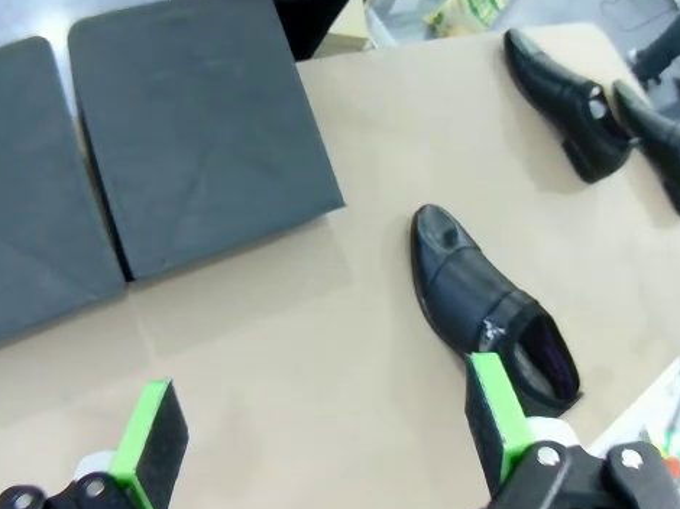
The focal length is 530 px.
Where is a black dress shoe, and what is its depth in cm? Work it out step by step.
Location: (473, 307)
Endpoints: (453, 348), (516, 286)
Size in pixels = √((516 - 453)² + (348 - 286)²) = 88 px
Real size ≈ 9.2 cm
Depth = focal length · real size / size in pixels = 530 · 9.2 / 88 = 55.4 cm
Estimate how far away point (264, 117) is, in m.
0.491
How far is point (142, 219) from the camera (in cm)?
43.7
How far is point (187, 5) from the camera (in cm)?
47.6
